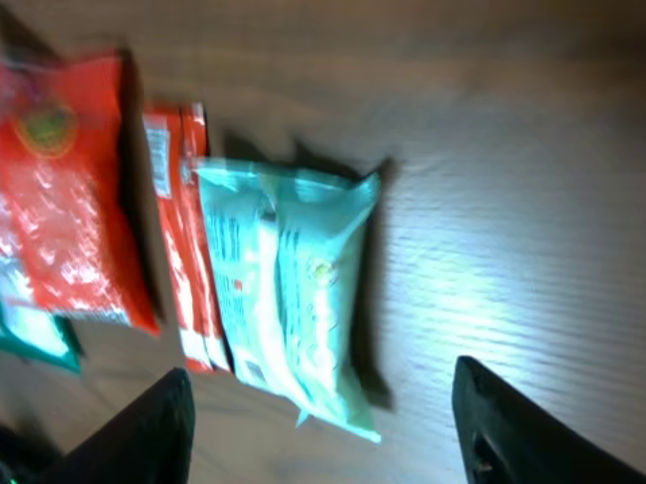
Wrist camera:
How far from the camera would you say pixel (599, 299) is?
15.0 centimeters
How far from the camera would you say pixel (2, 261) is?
23.9 centimeters
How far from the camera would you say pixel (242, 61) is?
17.6 centimeters
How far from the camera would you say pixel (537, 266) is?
15.5 centimeters
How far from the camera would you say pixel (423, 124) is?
15.3 centimeters
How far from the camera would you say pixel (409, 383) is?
20.3 centimeters
